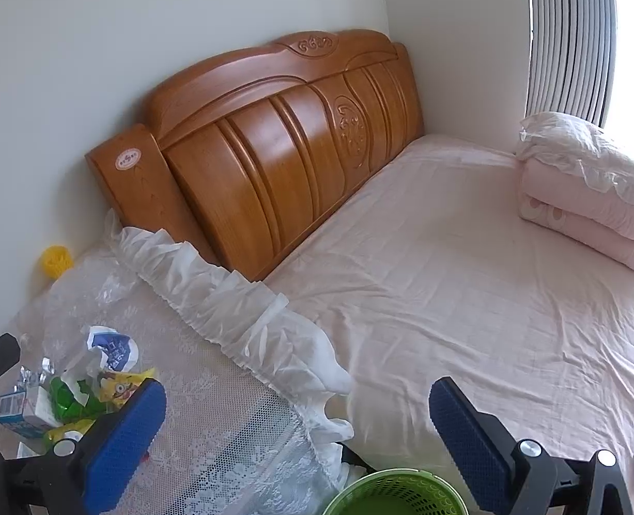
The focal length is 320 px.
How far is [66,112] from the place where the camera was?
467 millimetres

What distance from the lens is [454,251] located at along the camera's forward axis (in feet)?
2.88

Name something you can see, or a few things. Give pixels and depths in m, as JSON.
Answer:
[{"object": "wooden headboard", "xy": [277, 143], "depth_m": 0.802}, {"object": "bed", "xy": [479, 313], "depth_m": 0.707}]

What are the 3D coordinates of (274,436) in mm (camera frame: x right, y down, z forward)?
(-42, 182, 287)

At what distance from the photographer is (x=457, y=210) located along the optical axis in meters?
1.02

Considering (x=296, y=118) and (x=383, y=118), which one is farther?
(x=383, y=118)

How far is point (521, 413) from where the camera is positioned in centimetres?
50.0

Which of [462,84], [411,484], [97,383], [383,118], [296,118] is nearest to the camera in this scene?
[97,383]

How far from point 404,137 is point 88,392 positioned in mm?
1468

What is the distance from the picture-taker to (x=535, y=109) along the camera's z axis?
47.37 inches

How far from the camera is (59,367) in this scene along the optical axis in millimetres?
341

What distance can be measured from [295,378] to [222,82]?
2.274 feet

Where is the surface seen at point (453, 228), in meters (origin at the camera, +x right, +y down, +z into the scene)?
(0.436, -0.100, 0.952)

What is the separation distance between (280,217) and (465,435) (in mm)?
807

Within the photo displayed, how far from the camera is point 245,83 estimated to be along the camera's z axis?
2.357ft

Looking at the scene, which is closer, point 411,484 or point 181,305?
point 181,305

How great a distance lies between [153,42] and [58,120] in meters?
0.29

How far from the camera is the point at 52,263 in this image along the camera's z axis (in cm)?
49.4
